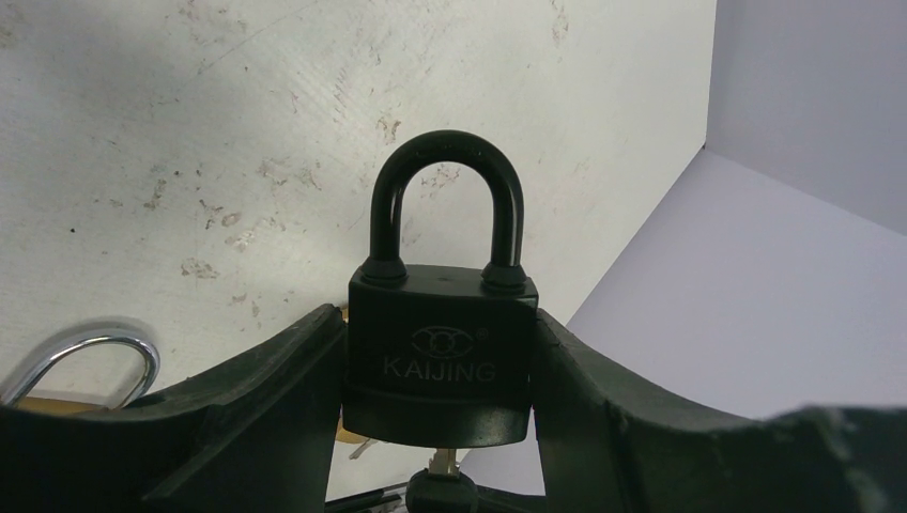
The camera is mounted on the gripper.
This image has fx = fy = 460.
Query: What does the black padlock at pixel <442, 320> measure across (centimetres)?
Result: Around 5.1 centimetres, I'd say.
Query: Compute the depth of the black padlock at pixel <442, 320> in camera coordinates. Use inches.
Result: It's 4.8 inches away.
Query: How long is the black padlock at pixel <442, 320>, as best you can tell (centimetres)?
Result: 8.7 centimetres.
